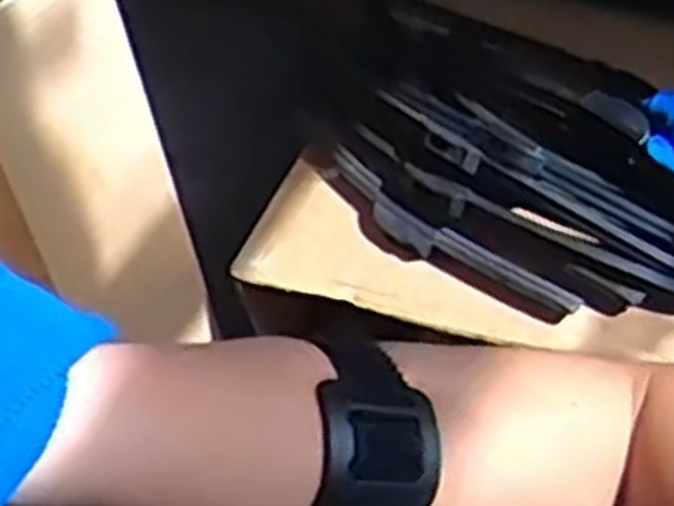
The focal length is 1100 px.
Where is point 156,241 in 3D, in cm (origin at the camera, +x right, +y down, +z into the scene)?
(-14.7, -0.8, 91.6)

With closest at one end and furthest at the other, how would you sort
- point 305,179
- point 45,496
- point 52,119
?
1. point 45,496
2. point 52,119
3. point 305,179

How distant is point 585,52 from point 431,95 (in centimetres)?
15.8

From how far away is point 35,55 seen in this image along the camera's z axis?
0.745 metres

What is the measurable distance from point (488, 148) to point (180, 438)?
0.683 m

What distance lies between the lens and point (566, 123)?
37.75 inches

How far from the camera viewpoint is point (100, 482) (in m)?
0.264

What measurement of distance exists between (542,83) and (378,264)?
24.2cm

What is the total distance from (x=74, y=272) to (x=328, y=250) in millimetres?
223

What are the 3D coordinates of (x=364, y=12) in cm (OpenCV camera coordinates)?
(2.9, -24.4, 114.4)

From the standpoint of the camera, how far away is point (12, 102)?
742mm

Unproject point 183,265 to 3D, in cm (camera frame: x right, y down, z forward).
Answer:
(-13.0, 1.2, 95.1)

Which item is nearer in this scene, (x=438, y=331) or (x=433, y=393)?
(x=433, y=393)

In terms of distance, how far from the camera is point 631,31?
102.8 cm

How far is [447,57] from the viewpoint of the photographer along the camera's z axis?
1072mm

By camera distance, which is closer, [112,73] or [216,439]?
[216,439]

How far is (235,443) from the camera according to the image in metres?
0.281

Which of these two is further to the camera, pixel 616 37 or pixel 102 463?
pixel 616 37

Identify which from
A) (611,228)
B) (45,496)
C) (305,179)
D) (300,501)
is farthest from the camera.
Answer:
(305,179)

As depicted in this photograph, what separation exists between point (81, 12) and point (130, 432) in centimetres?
54.6

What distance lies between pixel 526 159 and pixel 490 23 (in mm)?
237

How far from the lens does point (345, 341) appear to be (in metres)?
0.934

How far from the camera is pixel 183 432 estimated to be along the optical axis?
0.902 feet
